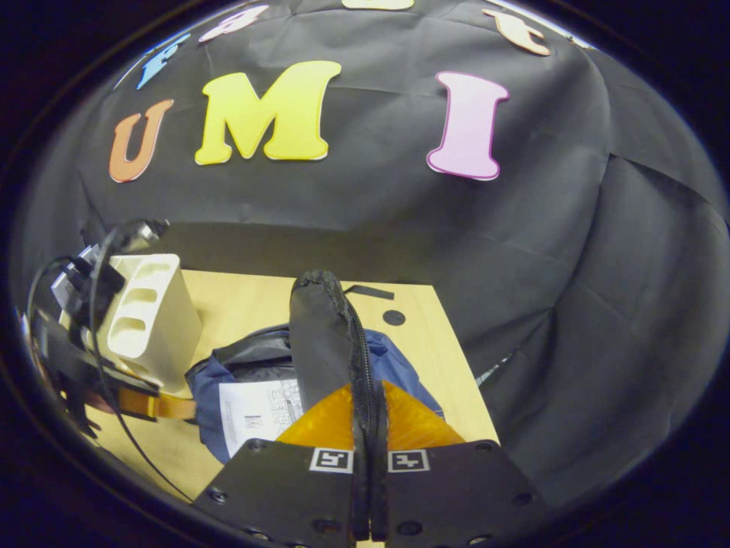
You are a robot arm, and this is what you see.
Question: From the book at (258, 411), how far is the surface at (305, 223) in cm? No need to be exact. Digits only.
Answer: 49

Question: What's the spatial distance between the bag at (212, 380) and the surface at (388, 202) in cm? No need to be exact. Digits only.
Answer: 57

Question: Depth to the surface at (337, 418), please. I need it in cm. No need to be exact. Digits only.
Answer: 9

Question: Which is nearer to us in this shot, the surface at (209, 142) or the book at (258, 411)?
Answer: book at (258, 411)

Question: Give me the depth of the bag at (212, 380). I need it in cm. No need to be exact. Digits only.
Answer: 35

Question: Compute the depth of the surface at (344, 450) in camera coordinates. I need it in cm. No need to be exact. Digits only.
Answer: 6

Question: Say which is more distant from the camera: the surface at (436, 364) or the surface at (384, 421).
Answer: surface at (436, 364)

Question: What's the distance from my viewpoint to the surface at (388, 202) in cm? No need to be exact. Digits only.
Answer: 57

